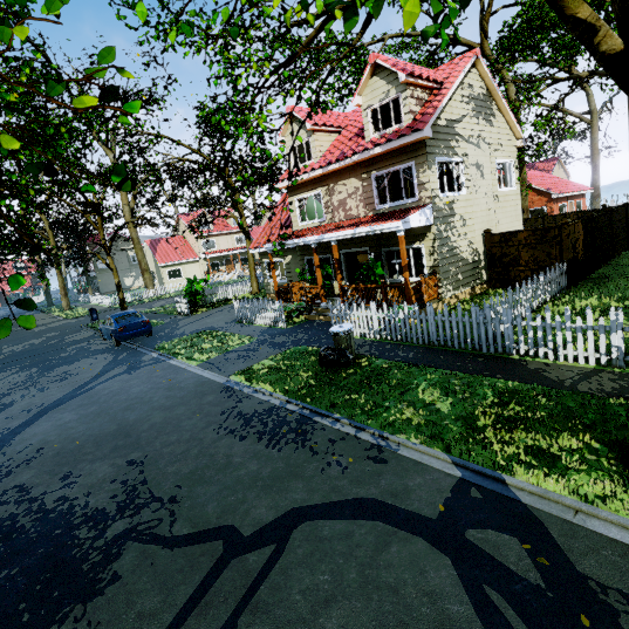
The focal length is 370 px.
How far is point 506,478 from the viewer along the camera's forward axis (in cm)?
514

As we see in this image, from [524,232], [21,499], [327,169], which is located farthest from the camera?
[327,169]

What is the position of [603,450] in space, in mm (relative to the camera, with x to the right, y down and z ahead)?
(3999, 1858, 5338)

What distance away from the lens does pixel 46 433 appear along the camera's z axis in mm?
9098

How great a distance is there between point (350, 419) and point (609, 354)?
5512mm

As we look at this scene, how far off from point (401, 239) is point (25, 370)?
16.5m

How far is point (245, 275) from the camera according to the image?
50212 mm

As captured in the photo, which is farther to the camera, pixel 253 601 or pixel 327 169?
pixel 327 169

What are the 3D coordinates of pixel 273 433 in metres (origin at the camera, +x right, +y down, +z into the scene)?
(-0.79, 2.28, 7.37)

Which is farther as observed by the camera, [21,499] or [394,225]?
[394,225]

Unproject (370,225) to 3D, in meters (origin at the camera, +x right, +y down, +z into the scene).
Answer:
(1.96, -3.14, 12.92)

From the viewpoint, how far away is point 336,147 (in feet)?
53.7

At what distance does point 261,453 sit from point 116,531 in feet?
7.73

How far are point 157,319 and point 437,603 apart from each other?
76.8 feet

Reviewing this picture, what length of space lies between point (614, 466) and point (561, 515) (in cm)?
122

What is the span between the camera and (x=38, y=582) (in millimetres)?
4710

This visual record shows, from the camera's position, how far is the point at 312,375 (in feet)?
32.5

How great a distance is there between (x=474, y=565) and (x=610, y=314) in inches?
230

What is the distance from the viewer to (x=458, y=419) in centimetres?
672

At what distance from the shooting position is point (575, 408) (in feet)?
21.0

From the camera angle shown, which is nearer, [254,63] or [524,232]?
[254,63]

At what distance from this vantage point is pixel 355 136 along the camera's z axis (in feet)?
51.6

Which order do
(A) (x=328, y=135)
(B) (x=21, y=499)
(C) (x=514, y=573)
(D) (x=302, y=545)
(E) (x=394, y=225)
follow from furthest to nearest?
(A) (x=328, y=135) > (E) (x=394, y=225) > (B) (x=21, y=499) > (D) (x=302, y=545) > (C) (x=514, y=573)
